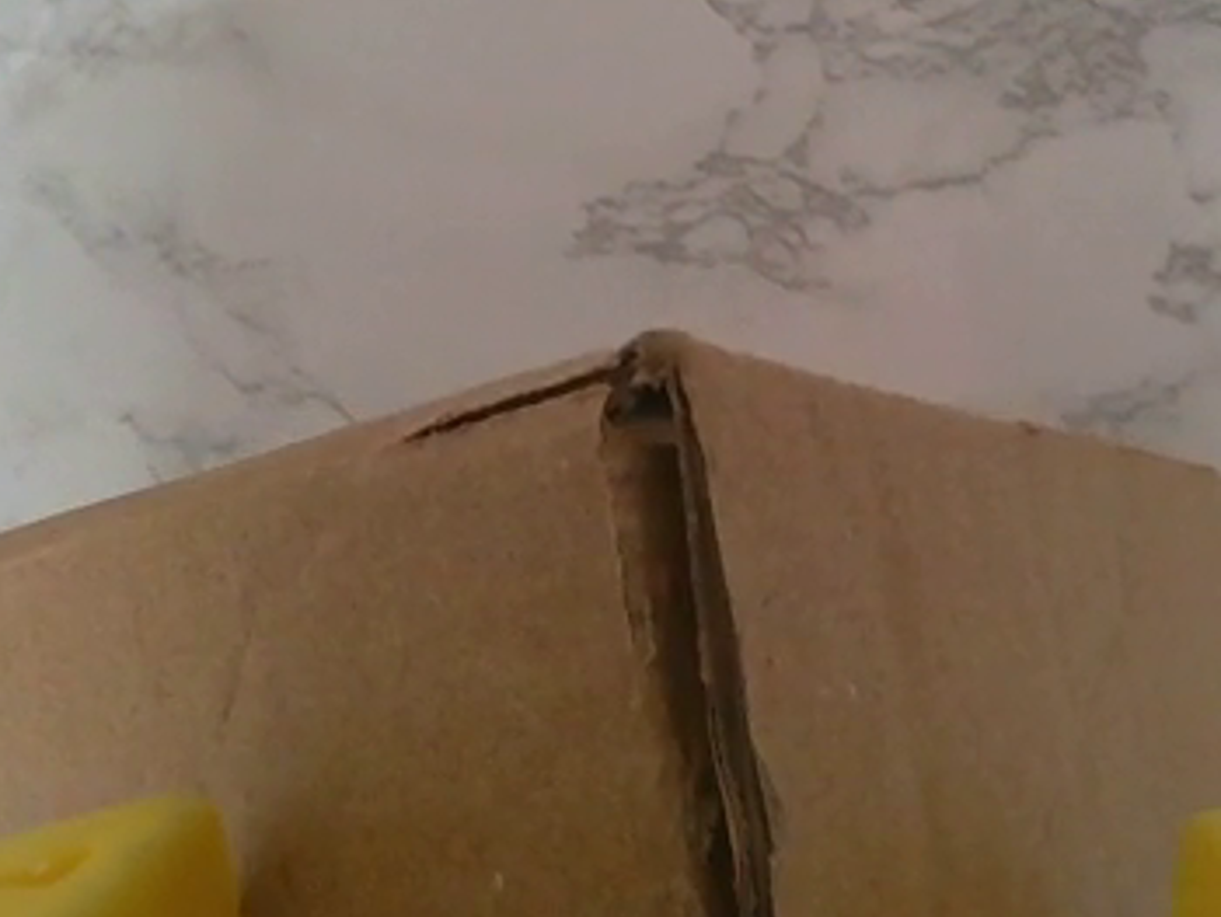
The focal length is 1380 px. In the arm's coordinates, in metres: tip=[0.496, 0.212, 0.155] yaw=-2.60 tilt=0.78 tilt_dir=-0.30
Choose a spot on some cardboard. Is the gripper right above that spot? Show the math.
Cardboard: at (702, 733)
Going straight down, the gripper lands at: (705, 872)
Offset right in the image: about 0.010 m
Offset up in the image: about 0.013 m
Image right, in the arm's axes = (cos(yaw), sin(yaw)) = (cos(-2.60), sin(-2.60)) = (-0.857, -0.516)
Image up, in the arm's axes = (-sin(yaw), cos(yaw)) = (0.516, -0.857)
Move = offset right * image right + offset up * image up = 0.010 * (-0.857, -0.516) + 0.013 * (0.516, -0.857) = (-0.002, -0.016) m
Goal = tip + move = (0.496, 0.212) + (-0.002, -0.016) = (0.494, 0.196) m
Length of the move = sqrt((-0.002)^2 + (-0.016)^2) = 0.016 m
Lined up (within 0.02 m)? 0.016 < 0.02, so yes
